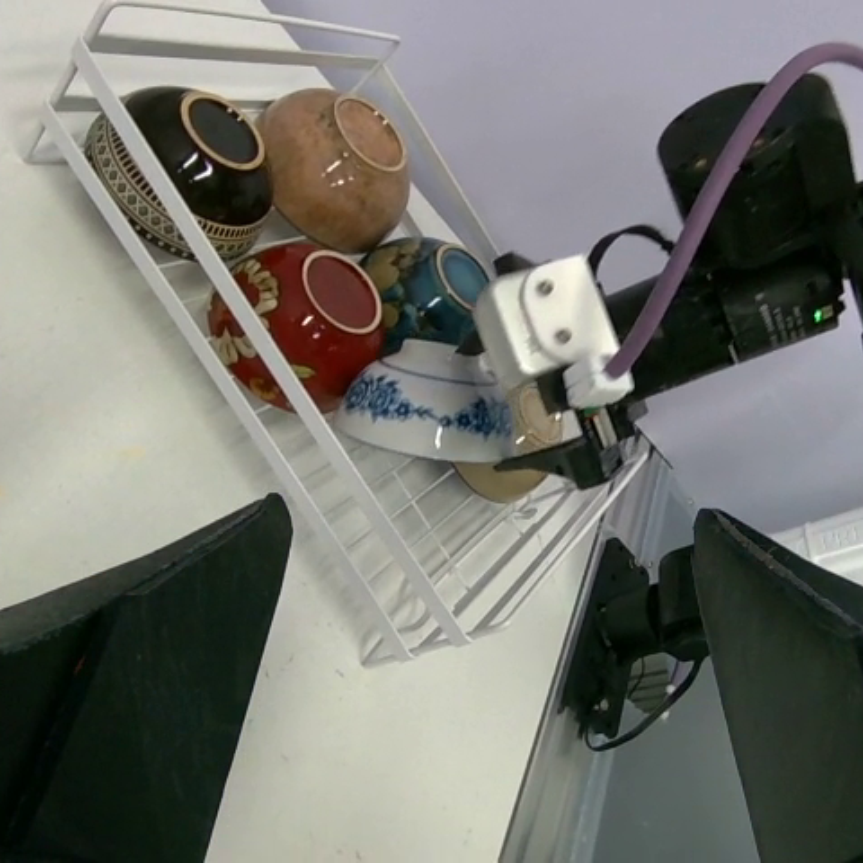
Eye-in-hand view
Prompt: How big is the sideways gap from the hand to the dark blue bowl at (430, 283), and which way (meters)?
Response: Left by 0.062 m.

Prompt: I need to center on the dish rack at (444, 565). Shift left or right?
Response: Left.

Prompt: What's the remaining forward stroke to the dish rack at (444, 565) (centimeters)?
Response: Approximately 19.6 cm.

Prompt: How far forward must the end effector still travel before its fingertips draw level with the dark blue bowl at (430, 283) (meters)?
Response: Approximately 0.332 m.

